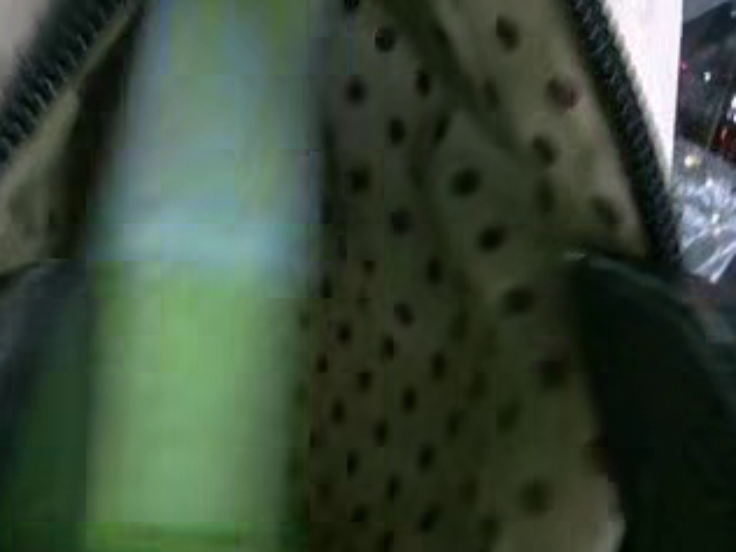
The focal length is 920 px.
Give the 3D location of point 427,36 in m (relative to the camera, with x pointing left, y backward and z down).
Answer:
(-0.007, -0.107, -0.028)

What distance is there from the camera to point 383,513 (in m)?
0.124

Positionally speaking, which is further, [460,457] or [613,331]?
[460,457]

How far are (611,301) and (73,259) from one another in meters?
0.056

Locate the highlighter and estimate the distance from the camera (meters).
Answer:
[206,210], 0.105 meters

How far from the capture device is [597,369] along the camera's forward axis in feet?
0.329

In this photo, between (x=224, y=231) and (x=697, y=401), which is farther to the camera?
(x=224, y=231)

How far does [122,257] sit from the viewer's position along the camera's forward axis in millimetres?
101

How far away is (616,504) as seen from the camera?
0.328ft

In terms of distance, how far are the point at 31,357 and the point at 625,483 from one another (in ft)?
0.191

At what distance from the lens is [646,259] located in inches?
3.87

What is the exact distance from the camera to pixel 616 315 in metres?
0.095

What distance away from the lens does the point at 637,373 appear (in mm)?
91

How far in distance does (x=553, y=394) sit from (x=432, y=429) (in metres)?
0.019

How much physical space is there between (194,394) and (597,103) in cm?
5.2

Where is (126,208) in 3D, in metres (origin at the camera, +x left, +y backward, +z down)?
(0.027, -0.102, -0.008)

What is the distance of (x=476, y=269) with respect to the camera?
111 millimetres
